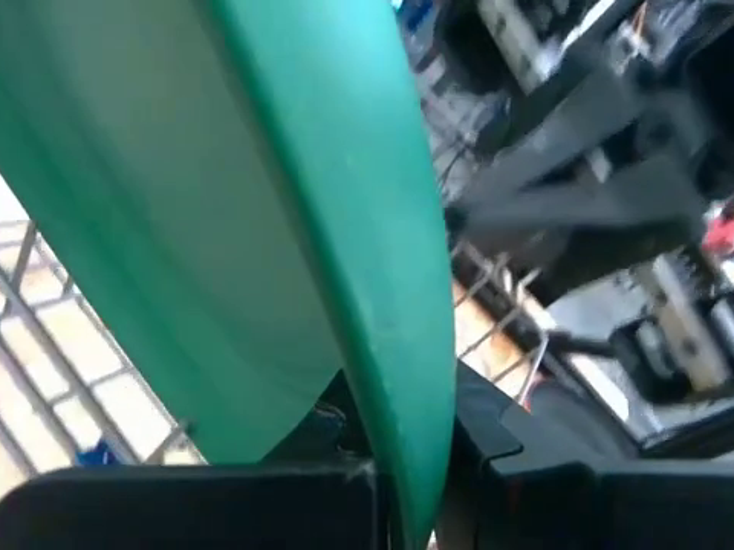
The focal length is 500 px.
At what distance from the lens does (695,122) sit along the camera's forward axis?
174mm

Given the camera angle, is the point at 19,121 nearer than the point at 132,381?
Yes

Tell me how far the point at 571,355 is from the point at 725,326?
0.510 m

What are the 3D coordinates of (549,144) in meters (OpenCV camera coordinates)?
(0.057, -0.041, 0.157)

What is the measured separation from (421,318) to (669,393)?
0.172 meters

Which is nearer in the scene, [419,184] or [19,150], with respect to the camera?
[419,184]

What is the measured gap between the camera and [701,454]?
617 millimetres

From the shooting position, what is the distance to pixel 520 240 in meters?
0.165

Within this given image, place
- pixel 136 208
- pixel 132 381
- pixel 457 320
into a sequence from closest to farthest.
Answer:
pixel 136 208, pixel 132 381, pixel 457 320

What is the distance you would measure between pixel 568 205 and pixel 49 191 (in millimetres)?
173

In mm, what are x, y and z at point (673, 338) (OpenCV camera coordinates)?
(112, 23, 184)

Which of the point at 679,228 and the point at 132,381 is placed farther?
the point at 132,381

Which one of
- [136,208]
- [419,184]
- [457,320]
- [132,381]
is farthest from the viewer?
[457,320]

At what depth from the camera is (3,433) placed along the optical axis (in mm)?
223

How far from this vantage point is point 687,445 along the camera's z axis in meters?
0.622

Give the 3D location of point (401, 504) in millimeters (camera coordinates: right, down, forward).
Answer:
(4, 28, 60)

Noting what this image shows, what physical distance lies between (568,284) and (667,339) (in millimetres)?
42

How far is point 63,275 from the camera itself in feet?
0.959

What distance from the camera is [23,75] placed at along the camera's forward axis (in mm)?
155

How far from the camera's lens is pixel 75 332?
276mm

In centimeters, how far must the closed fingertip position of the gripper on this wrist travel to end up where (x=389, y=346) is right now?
5.4

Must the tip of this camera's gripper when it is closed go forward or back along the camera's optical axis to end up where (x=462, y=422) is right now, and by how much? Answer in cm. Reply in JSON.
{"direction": "back", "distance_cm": 4.0}

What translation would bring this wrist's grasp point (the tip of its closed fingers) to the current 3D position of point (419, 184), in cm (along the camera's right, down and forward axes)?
(0.0, -3.1, -4.7)

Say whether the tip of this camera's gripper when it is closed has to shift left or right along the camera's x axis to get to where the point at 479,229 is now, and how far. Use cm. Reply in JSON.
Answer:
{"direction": "right", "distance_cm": 2.6}

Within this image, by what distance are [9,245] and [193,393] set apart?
7.69 inches

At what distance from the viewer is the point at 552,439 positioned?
0.065m
